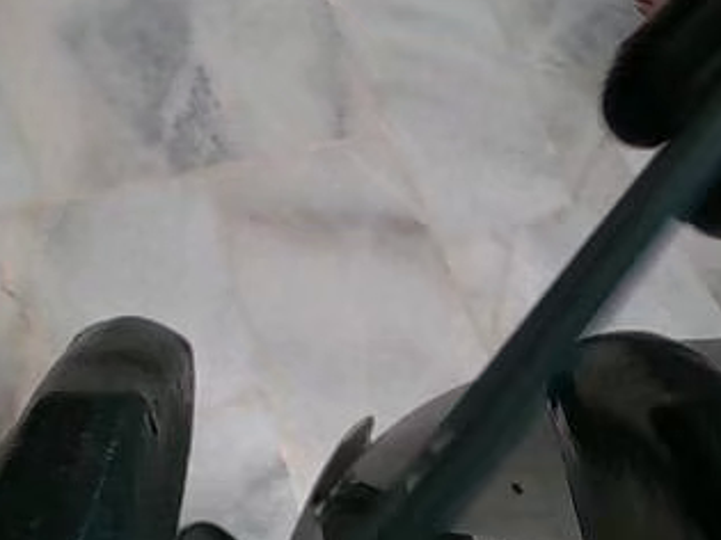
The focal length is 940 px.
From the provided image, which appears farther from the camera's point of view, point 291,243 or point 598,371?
point 291,243

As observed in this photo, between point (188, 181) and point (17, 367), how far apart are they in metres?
0.25

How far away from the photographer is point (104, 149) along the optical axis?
869 mm

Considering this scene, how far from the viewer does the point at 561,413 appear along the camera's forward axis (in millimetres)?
94

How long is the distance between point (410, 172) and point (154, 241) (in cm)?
31.0

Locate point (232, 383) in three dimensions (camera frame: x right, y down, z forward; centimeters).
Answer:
(-11.6, 10.2, 83.4)

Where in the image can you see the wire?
(534, 367)

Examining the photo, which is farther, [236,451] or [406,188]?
[406,188]

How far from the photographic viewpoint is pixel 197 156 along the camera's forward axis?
2.991ft

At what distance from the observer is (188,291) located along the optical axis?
2.791ft

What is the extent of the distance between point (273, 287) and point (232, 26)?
0.978 ft

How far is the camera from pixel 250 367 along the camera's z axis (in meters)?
0.85

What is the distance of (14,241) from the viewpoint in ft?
2.61

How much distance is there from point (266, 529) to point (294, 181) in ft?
1.15

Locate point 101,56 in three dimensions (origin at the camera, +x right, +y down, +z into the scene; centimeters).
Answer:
(-25.5, -21.0, 90.7)

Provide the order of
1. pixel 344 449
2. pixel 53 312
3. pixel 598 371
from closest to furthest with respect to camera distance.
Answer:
pixel 598 371, pixel 344 449, pixel 53 312

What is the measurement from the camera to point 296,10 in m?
1.04

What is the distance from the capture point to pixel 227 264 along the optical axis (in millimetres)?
879
